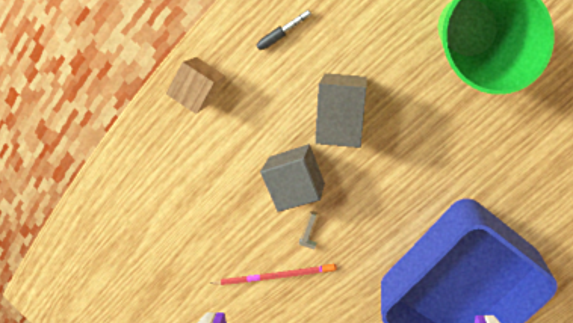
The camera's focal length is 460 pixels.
Input: Please tell me the depth of the plug at (281, 32) as seen from the camera. (in inches) Number only.
Output: 15.5
Input: Please tell me the depth of the bin at (464, 283) as seen from the camera. (in inches) Number only.
Output: 18.0
Input: Please tell me the depth of the block at (340, 110) as seen from the camera. (in inches) Number only.
Output: 14.3
Input: Please tell me the depth of the hex key at (309, 231) as seen from the camera. (in inches) Number only.
Output: 18.1
Input: Please tell me the depth of the cup at (496, 35) as seen from the camera. (in inches) Number only.
Output: 14.3
